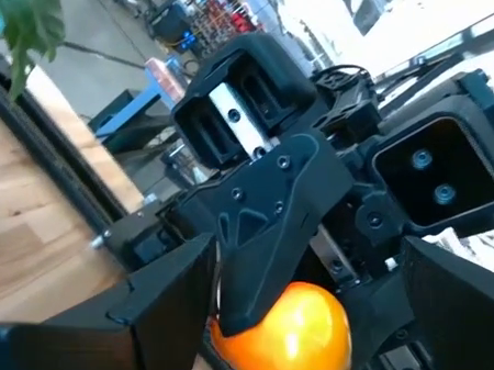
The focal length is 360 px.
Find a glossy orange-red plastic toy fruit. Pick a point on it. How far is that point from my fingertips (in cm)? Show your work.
Where the fingertips would meet: pixel (307, 253), depth ≈ 11.0 cm
Glossy orange-red plastic toy fruit: pixel (290, 352), depth ≈ 8.6 cm
Ahead = object depth − fingertip depth = 8.6 − 11.0 = -2.4 cm
Right of the fingertips ≈ -0.6 cm
Down from the fingertips ≈ 2.0 cm
Straight-line distance = √(ahead² + right² + down²) = √((-2.4)² + (-0.6)² + 2.0²) = 3.2 cm
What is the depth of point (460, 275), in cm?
7.6
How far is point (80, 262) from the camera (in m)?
0.461
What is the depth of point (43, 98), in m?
0.598
